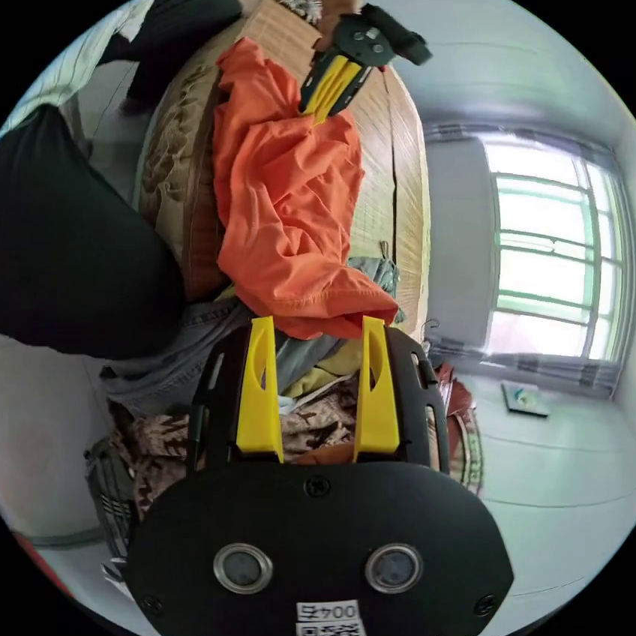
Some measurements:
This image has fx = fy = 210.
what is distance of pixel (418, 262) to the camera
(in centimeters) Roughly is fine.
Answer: Around 113 cm
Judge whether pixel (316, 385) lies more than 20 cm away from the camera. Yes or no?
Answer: Yes
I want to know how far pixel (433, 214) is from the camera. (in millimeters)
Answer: Around 1813 mm
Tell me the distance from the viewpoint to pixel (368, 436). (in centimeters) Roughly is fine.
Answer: Around 6 cm
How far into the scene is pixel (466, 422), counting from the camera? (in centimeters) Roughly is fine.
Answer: Around 111 cm
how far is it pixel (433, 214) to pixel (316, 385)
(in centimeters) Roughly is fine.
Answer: Around 224 cm
